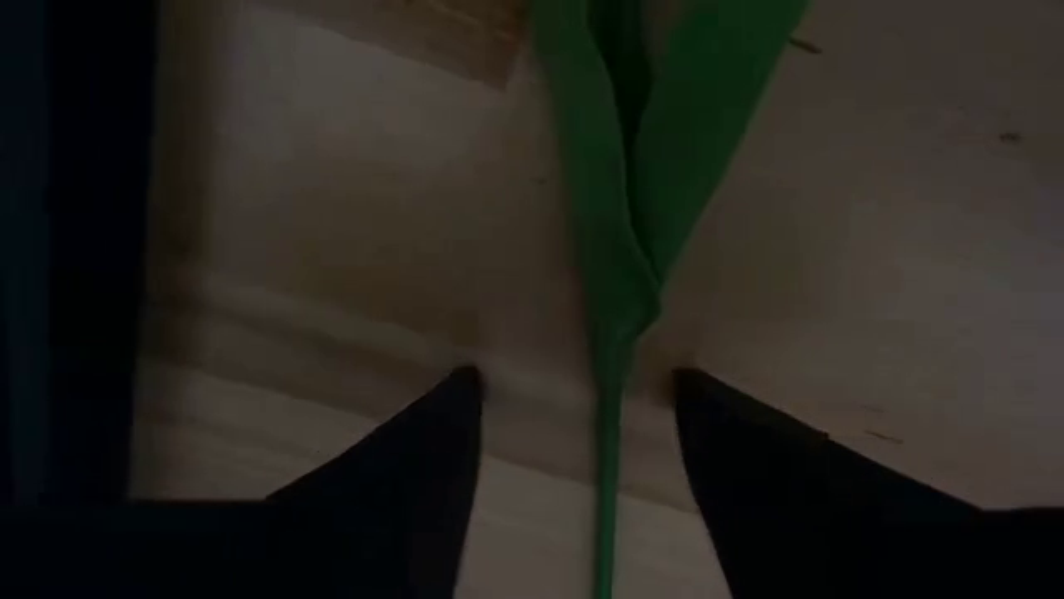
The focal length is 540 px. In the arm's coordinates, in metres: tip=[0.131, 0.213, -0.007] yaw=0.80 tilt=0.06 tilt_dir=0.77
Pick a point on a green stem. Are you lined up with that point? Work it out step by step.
Green stem: pixel (607, 483)
Spot straight below the gripper: (583, 391)
Gap right in the image ≈ 0.006 m
Gap up in the image ≈ -0.023 m
Image right, in the arm's axes = (cos(yaw), sin(yaw)) = (cos(0.80), sin(0.80)) = (0.697, 0.717)
Image up, in the arm's axes = (-sin(yaw), cos(yaw)) = (-0.717, 0.697)
Move = gap right × image right + gap up × image up = 0.006 × (0.697, 0.717) + (-0.023) × (-0.717, 0.697) = (0.021, -0.012) m
Goal = tip + move = (0.131, 0.213) + (0.021, -0.012) = (0.152, 0.201) m
Length of the move = √(0.021² + (-0.012)²) = 0.024 m
Lined up (within 0.02 m)? 0.024 ≥ 0.02, so no
